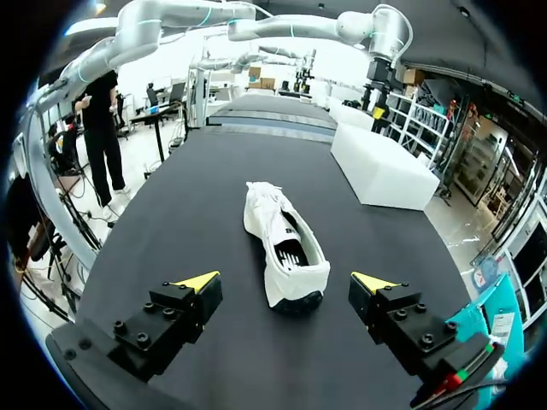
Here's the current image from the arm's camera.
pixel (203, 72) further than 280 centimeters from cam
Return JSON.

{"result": false}

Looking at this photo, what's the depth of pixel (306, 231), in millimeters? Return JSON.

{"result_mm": 283}

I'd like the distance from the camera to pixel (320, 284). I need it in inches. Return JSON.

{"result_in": 8.3}

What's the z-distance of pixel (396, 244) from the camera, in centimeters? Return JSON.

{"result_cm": 39.9}

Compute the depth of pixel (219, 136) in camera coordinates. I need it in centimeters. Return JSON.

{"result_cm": 75.9}

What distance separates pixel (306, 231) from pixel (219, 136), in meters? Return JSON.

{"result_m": 0.705}

